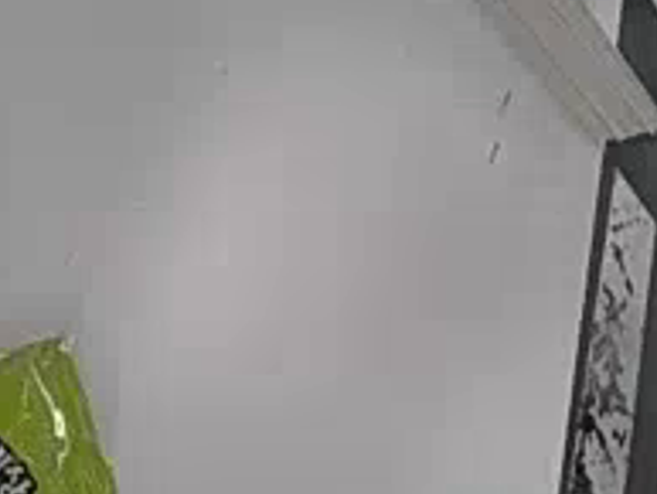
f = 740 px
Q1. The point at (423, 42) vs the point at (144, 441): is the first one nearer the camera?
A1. nope

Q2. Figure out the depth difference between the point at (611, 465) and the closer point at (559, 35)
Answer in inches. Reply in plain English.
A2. 79.5 inches more distance.

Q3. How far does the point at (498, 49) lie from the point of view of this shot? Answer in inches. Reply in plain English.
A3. The point at (498, 49) sits about 18.7 inches away.

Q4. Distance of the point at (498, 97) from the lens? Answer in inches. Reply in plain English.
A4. About 18.5 inches.

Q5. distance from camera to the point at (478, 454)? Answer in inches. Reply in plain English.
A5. About 16.6 inches.

